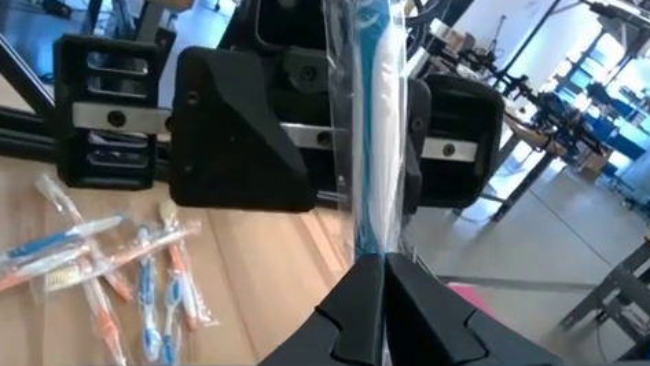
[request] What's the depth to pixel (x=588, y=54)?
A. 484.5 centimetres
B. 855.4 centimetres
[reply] A.
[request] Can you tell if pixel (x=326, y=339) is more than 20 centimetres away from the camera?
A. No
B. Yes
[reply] A.
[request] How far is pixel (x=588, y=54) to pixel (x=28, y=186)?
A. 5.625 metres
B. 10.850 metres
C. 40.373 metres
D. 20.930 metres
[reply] A.
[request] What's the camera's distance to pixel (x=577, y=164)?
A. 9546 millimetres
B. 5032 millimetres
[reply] B.
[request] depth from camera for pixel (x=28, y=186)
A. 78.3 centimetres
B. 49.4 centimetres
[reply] B.
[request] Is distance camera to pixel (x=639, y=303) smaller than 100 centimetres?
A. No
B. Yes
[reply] A.
